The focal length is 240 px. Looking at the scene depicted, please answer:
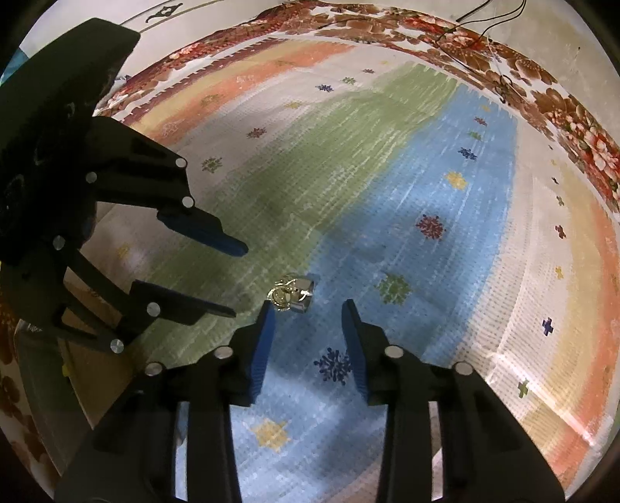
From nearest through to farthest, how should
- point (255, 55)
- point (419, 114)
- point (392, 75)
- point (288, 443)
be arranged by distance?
point (288, 443), point (419, 114), point (392, 75), point (255, 55)

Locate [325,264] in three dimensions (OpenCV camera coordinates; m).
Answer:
(0.010, 0.009, 0.153)

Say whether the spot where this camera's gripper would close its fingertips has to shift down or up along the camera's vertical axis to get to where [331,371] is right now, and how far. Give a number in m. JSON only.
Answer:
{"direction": "down", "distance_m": 0.033}

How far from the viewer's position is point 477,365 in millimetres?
113

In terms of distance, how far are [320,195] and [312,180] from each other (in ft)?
0.055

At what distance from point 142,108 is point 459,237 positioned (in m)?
0.531

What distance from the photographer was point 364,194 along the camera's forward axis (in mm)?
175

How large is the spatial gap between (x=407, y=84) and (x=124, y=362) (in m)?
0.456

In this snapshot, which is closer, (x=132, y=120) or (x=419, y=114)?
(x=419, y=114)

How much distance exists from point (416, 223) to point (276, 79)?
288 millimetres

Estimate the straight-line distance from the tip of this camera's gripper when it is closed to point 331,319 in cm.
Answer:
1.5

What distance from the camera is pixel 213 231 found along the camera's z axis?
0.130 m

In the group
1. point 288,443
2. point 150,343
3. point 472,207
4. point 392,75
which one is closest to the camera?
point 288,443

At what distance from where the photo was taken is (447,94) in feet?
0.840

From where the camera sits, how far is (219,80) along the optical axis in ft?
1.001

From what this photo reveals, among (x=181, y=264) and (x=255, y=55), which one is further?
(x=255, y=55)

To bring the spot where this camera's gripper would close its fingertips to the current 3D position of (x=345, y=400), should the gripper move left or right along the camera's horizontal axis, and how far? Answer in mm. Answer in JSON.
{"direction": "right", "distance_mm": 19}

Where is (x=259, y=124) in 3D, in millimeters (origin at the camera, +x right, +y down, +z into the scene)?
(-54, -135, 225)

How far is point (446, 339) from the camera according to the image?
0.124m

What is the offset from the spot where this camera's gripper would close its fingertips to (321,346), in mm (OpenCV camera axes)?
(6, 20, 1)

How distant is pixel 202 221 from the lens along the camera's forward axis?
0.417ft

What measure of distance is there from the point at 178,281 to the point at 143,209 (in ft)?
0.305

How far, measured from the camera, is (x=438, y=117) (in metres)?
0.225

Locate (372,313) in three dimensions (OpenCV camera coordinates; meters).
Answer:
(0.038, 0.038, 0.137)

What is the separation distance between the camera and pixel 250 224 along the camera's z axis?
0.561 feet

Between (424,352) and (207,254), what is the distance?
16.1cm
